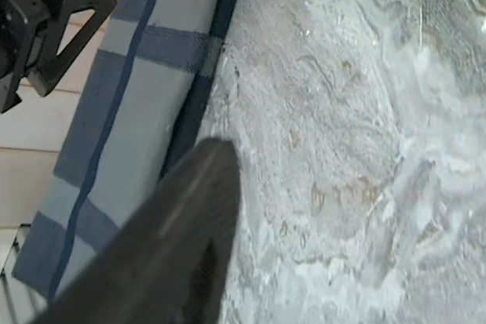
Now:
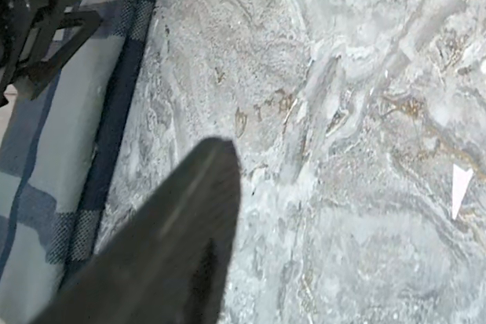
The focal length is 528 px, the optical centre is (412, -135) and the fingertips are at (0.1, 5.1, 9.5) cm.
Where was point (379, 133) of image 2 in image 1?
[479, 264]
